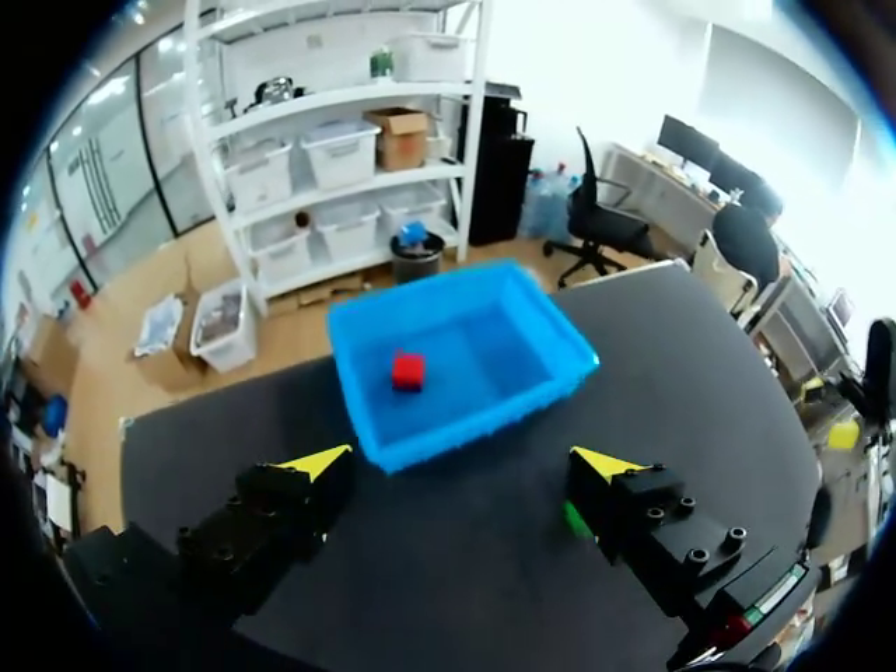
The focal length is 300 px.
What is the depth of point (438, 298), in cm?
33.5
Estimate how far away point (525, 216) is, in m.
1.728
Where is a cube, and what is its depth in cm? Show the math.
Location: (408, 370)
Endpoints: (408, 353), (408, 391)
Size in pixels = 391 - 353 = 38 px
True size: about 3.8 cm
Distance from the camera = focal length * true size / size in pixels = 300 * 3.8 / 38 = 30.0 cm
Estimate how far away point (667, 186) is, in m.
2.002
